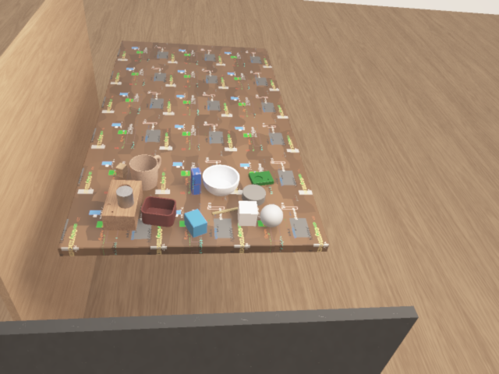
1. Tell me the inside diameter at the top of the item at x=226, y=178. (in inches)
3.5
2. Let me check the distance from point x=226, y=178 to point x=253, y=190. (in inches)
3.7
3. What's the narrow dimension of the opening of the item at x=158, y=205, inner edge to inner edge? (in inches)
2.1
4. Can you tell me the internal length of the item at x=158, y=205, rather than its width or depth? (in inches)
2.8
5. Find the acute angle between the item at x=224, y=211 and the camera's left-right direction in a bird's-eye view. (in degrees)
22
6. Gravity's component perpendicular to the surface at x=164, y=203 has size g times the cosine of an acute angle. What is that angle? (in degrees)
90
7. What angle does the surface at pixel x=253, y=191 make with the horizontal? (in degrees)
0
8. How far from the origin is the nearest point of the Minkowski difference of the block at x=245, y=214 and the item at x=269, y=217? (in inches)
0.3
